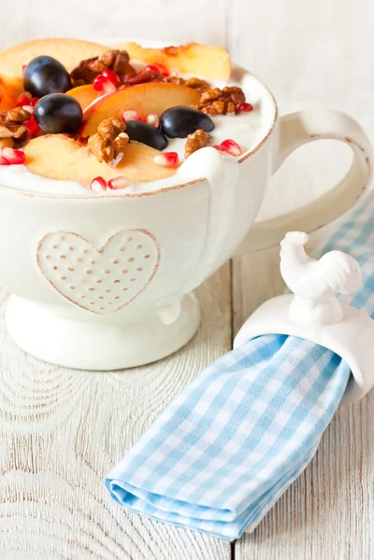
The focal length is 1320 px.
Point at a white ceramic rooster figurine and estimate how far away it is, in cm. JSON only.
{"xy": [316, 280], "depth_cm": 54.6}
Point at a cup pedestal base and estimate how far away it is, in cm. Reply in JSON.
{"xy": [97, 336], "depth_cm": 59.6}
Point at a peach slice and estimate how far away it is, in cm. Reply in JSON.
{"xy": [86, 164], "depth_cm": 53.6}
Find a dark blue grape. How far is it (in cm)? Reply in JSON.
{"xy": [184, 121], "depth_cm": 55.8}
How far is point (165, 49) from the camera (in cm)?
62.3
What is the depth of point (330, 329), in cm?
55.4
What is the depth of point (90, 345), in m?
0.59
